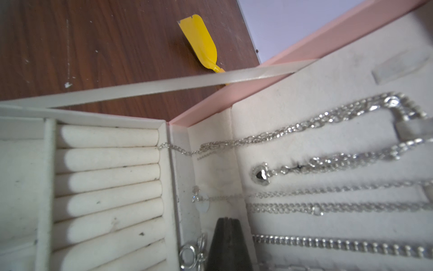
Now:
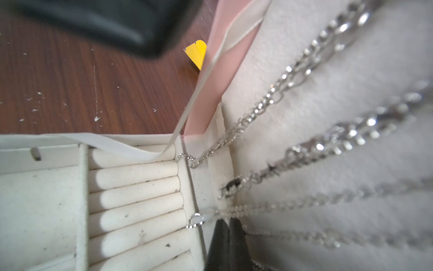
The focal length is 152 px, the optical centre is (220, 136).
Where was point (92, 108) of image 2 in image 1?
[63, 72]
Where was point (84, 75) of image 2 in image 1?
[53, 28]
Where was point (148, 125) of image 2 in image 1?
[129, 101]
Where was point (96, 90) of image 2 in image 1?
[69, 51]
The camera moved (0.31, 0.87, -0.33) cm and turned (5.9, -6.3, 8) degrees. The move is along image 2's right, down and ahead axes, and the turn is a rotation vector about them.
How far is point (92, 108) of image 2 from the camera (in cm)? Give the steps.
In image 1: (63, 72)
Lens distortion: small
With the camera's turn undone = (63, 72) rotated by (-5.9, 6.3, -8) degrees = (93, 113)
Shift in y = 113 − 108 = 5 px, too small to triangulate
Depth ≈ 19.3 cm
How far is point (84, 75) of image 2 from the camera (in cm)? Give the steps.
In image 1: (53, 28)
Lens distortion: small, but non-square pixels can throw off triangulation
Depth ≈ 20.6 cm
